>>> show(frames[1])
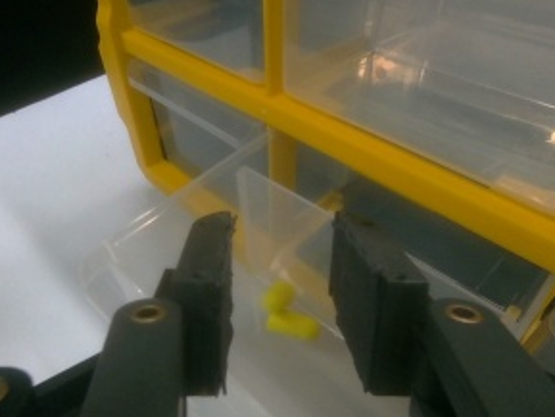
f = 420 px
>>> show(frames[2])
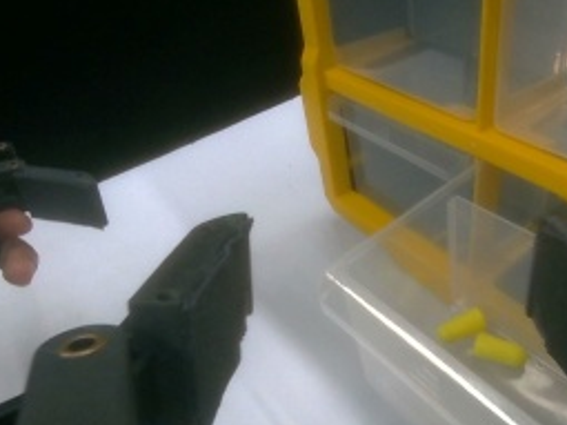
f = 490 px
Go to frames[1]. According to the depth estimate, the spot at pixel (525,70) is 11.6 cm from the camera.
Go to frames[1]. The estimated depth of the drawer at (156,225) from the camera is 15.4 cm.
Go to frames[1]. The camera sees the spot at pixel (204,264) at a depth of 8.1 cm.
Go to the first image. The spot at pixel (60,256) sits 27.2 cm from the camera.
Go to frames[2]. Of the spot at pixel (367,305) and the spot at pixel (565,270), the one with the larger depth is the spot at pixel (367,305).
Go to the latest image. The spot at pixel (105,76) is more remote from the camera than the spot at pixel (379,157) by 15.9 cm.
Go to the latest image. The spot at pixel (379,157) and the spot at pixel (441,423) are 16.4 cm apart.
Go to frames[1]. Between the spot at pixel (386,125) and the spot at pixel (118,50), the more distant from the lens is the spot at pixel (118,50).
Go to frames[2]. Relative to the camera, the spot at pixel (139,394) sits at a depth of 7.0 cm.
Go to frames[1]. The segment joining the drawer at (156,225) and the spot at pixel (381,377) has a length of 10.0 cm.
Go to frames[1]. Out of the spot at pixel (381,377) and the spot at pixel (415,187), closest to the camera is the spot at pixel (381,377).
